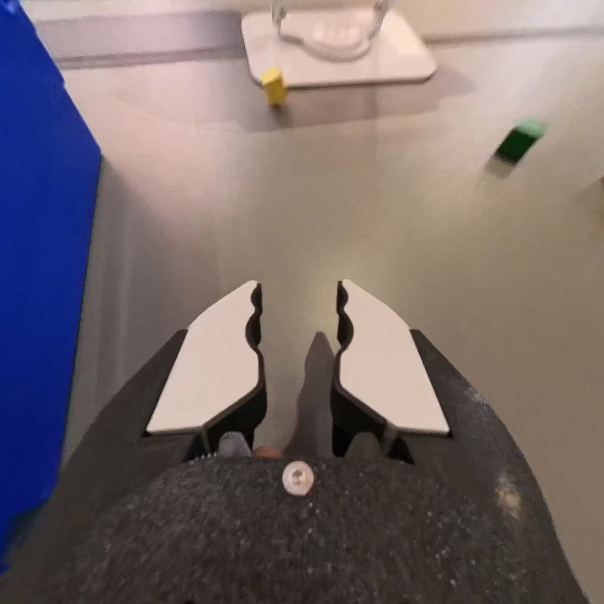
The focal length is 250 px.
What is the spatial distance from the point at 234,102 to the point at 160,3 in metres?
0.25

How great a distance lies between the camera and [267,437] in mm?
145

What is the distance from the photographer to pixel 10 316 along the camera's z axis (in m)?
0.12

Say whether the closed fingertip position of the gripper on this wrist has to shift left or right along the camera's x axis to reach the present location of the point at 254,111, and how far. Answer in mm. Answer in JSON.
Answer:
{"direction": "left", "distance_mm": 49}

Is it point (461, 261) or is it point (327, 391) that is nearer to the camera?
point (327, 391)

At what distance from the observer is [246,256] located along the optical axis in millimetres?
194

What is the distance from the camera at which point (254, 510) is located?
0.04m

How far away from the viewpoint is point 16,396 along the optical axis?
0.11 metres

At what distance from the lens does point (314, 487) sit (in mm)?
48

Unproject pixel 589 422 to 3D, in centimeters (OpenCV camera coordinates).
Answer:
(17.7, 7.5, 15.7)

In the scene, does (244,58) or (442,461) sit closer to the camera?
(442,461)

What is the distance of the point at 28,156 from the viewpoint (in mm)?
138

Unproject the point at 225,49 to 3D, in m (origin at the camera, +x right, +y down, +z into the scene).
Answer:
(-0.095, -0.312, 0.313)

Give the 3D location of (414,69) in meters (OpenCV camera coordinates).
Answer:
(0.136, -0.281, 0.307)

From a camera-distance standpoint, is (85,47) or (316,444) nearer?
(316,444)

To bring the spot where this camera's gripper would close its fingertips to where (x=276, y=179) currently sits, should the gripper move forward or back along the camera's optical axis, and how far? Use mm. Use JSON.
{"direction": "forward", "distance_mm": 86}

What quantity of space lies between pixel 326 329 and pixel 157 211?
0.17 metres

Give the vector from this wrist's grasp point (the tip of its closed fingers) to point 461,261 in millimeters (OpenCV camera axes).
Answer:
(129, -22, 59)

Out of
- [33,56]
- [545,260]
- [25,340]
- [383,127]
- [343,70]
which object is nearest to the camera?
[25,340]

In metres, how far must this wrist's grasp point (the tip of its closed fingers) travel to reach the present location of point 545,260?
0.21

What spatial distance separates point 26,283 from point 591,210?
42.2 centimetres

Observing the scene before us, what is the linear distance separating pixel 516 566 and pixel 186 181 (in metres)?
0.27

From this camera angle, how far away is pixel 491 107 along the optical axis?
0.29 metres

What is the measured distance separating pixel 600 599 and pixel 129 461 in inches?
8.77

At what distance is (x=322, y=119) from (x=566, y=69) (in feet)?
1.16

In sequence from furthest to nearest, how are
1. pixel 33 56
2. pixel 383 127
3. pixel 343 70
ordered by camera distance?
pixel 343 70, pixel 383 127, pixel 33 56

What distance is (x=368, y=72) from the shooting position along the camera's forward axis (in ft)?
0.98
